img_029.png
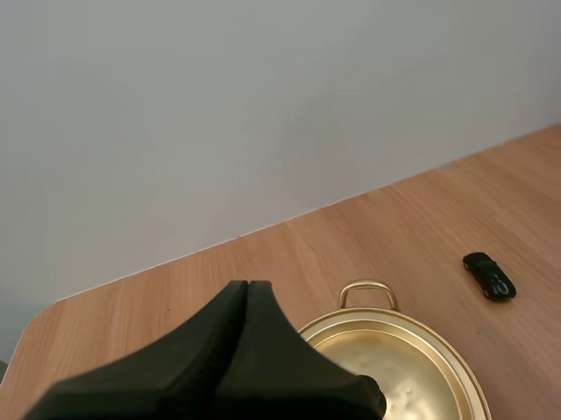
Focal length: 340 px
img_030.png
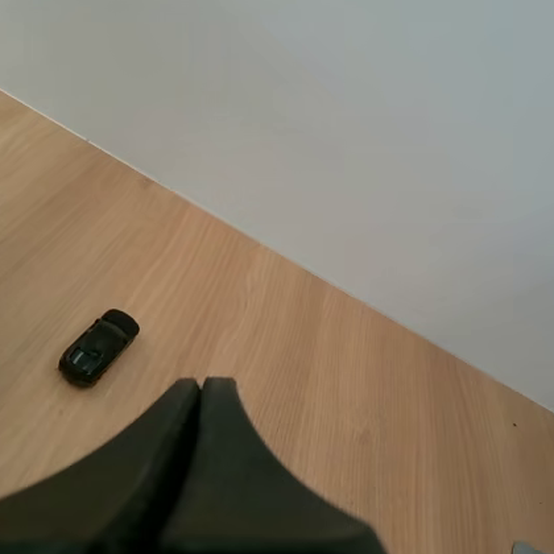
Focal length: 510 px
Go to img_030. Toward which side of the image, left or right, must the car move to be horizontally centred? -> right
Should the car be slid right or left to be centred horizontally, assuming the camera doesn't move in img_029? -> left
